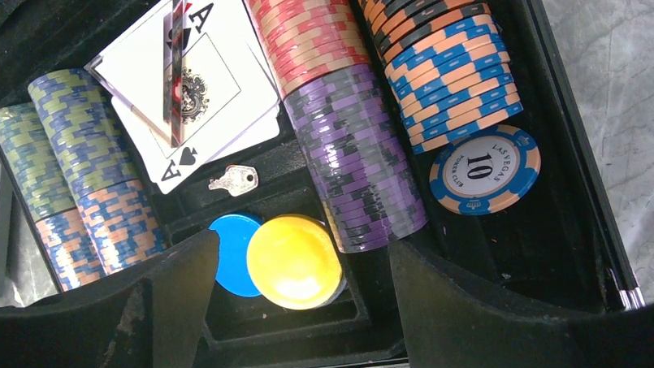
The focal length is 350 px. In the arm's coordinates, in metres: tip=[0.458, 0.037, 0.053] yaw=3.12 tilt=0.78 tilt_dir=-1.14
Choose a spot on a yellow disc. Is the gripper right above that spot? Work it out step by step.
Yellow disc: at (293, 266)
Where the gripper would land: (322, 224)
Offset right in the image ≈ -0.015 m
Offset up in the image ≈ -0.022 m
Image right, in the arm's axes = (cos(yaw), sin(yaw)) = (cos(3.12), sin(3.12)) = (-1.000, 0.022)
Image up, in the arm's axes = (-sin(yaw), cos(yaw)) = (-0.022, -1.000)
Move = offset right × image right + offset up × image up = -0.015 × (-1.000, 0.022) + (-0.022) × (-0.022, -1.000) = (0.015, 0.022) m
Goal = tip + move = (0.458, 0.037) + (0.015, 0.022) = (0.473, 0.059) m
Length of the move = √(0.015² + 0.022²) = 0.027 m
Lined up (within 0.02 m)? 0.027 ≥ 0.02, so no
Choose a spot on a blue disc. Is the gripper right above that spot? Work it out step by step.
Blue disc: at (236, 227)
Where the gripper would land: (322, 224)
Offset right in the image ≈ -0.053 m
Offset up in the image ≈ -0.008 m
Image right, in the arm's axes = (cos(yaw), sin(yaw)) = (cos(3.12), sin(3.12)) = (-1.000, 0.022)
Image up, in the arm's axes = (-sin(yaw), cos(yaw)) = (-0.022, -1.000)
Move = offset right × image right + offset up × image up = -0.053 × (-1.000, 0.022) + (-0.008) × (-0.022, -1.000) = (0.053, 0.007) m
Goal = tip + move = (0.458, 0.037) + (0.053, 0.007) = (0.511, 0.044) m
Length of the move = √(0.053² + 0.007²) = 0.053 m
Lined up (within 0.02 m)? 0.053 ≥ 0.02, so no
